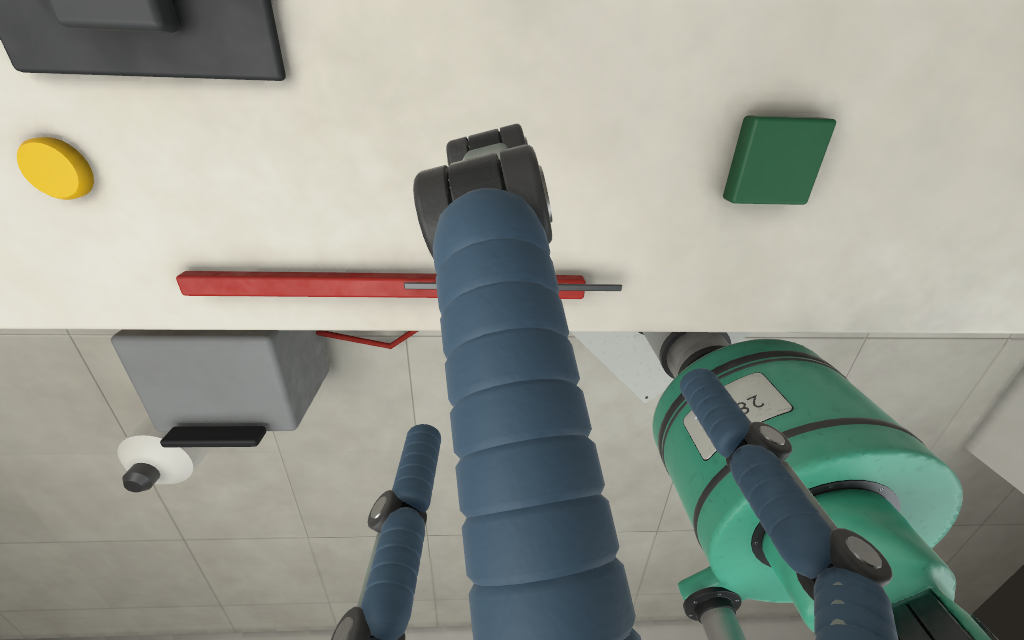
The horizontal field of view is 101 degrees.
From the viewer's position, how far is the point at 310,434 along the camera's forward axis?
1.821m

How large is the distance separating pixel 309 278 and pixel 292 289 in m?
0.030

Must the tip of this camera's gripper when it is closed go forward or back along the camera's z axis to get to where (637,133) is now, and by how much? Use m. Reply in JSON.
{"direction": "forward", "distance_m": 0.346}

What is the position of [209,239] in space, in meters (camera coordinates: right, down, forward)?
(-0.399, -0.106, 0.564)

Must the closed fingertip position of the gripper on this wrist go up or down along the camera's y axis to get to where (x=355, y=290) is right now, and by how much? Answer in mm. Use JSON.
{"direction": "up", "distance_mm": 50}

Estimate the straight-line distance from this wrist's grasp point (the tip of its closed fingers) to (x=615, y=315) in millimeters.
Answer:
492

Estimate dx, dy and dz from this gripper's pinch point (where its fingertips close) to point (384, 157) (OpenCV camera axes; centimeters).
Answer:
(-16.8, -20.8, 34.8)

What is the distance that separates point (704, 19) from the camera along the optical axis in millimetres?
467

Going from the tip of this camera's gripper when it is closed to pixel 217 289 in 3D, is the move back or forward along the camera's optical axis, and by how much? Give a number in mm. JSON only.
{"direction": "forward", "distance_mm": 398}

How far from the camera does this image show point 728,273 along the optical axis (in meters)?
0.619

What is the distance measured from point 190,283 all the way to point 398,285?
0.896ft

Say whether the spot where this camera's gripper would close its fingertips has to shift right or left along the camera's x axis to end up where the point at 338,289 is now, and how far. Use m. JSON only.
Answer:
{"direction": "left", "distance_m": 0.248}

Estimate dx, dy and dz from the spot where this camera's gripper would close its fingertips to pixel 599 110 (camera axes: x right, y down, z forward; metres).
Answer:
(0.092, -0.258, 0.331)

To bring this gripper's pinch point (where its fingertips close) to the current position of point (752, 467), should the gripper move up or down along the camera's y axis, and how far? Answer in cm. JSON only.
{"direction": "down", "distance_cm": 3.9}

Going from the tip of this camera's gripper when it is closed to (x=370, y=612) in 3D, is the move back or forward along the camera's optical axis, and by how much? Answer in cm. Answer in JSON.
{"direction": "back", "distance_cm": 4.8}

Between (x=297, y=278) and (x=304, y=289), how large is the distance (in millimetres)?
17

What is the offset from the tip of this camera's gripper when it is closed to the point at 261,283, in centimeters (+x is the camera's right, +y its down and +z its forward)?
(-34.7, -5.8, 39.6)

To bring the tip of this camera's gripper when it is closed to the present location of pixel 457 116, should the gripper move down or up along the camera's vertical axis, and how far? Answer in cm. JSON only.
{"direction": "up", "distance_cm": 25.0}

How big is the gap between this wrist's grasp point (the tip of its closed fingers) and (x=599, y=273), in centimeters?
45.6

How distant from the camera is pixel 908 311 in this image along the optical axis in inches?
26.11
